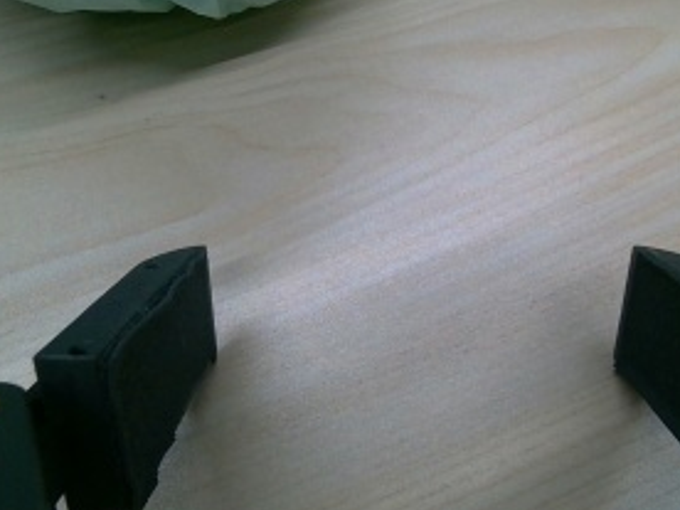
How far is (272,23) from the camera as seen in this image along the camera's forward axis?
15.2 centimetres

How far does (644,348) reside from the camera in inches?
3.22

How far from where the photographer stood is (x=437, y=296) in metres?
0.110

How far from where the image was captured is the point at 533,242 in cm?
11.4

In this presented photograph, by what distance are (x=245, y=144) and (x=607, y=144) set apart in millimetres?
88

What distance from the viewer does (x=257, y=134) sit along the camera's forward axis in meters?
0.133

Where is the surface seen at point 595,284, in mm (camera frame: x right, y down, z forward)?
(53, 6, 108)

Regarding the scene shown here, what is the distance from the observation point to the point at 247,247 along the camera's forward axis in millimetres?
118

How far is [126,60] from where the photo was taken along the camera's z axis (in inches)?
5.85

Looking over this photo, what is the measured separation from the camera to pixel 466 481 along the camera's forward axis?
9.3 centimetres

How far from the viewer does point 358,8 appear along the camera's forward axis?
0.502 ft

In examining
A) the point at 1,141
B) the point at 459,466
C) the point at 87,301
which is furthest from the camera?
the point at 1,141

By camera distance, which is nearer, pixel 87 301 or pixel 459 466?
pixel 459 466

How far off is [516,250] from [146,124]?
95mm

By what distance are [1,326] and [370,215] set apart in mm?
81

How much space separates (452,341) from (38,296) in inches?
3.43

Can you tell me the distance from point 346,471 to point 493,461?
26 mm

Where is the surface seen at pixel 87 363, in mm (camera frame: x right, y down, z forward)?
(-29, 13, 63)

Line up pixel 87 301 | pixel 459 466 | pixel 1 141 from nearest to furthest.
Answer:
pixel 459 466 < pixel 87 301 < pixel 1 141

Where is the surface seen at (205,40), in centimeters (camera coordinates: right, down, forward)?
(-3.7, -6.0, 15.0)

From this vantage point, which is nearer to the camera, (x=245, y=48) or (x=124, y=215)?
(x=124, y=215)

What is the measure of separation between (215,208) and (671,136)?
110 millimetres

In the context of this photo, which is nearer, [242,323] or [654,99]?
[242,323]
